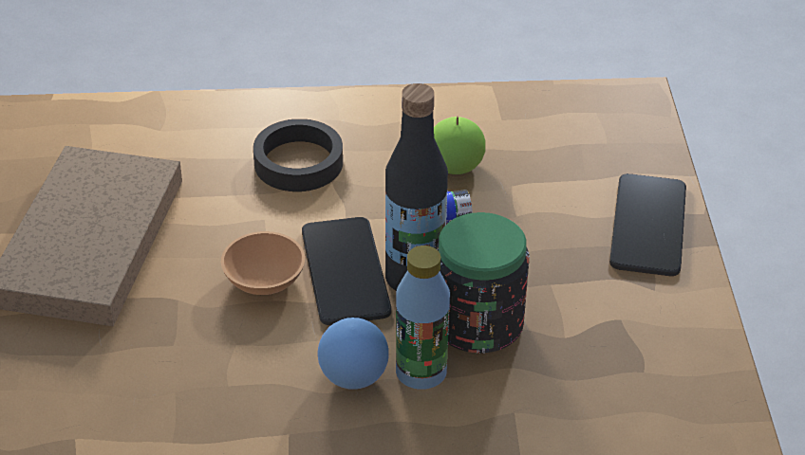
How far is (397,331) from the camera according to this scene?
4.798ft

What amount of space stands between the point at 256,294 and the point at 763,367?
3.816 feet

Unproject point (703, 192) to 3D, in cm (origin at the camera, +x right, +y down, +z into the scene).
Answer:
(53.2, -6.1, 278.9)

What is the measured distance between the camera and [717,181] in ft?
9.23

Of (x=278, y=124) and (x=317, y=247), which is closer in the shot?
(x=317, y=247)

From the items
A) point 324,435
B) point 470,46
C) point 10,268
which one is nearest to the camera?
point 324,435

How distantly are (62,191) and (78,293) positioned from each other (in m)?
0.16

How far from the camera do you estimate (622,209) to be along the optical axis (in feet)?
5.49

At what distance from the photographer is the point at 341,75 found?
9.979 ft

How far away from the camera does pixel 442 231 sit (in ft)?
4.88

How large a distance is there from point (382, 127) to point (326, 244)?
214 millimetres

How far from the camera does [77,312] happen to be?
154.4cm

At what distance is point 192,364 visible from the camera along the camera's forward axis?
1512mm

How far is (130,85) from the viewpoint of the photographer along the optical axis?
9.878 feet

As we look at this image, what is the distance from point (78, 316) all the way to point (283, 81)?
152.6cm

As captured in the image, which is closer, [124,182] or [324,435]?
[324,435]

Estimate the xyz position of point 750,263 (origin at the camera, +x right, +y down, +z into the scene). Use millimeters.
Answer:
(584, 60, 2654)
